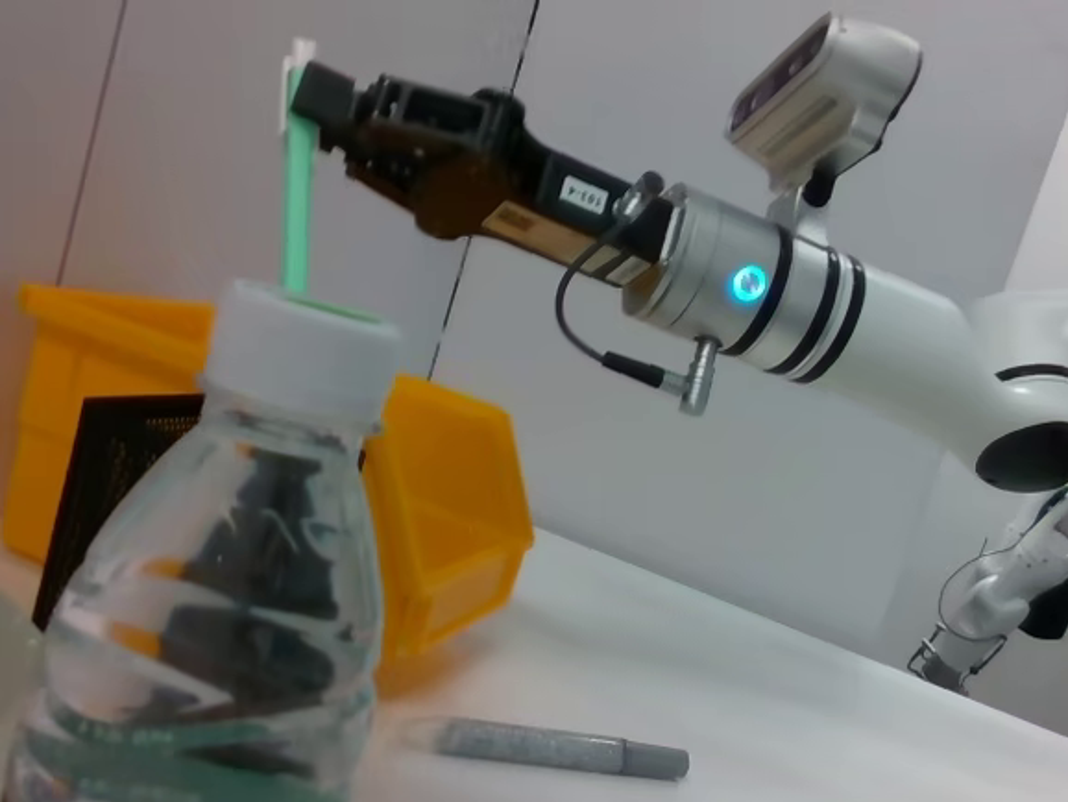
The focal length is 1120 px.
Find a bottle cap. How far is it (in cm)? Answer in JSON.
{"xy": [296, 342], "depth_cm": 18.4}
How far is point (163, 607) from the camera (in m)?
0.181
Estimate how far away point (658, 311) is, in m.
0.493
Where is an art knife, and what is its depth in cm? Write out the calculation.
Pixel: (546, 747)
Edges: (398, 730), (688, 766)
Span in pixels = sqrt((688 - 398)^2 + (766 - 730)^2) = 292 px
Actual span ≈ 12.8 cm
Distance from the camera = focal length * actual span / span in pixels = 1120 * 12.8 / 292 = 49.1 cm
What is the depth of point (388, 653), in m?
0.469
